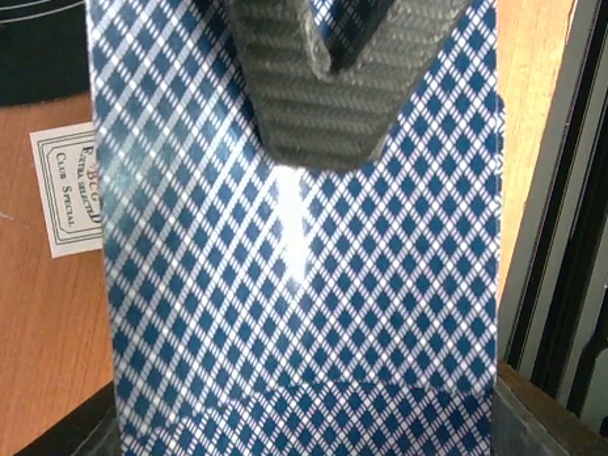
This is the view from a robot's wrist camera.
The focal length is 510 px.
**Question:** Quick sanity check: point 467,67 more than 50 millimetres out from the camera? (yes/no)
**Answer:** yes

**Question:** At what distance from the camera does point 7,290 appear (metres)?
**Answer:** 0.287 metres.

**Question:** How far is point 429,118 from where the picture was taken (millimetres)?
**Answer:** 75 millimetres, roughly.

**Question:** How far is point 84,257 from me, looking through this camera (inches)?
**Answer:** Maybe 11.1 inches.

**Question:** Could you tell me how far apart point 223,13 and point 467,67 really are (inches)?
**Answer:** About 1.4 inches, straight-line.

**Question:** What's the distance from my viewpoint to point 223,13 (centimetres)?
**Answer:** Point 223,13 sits about 7.0 centimetres away.

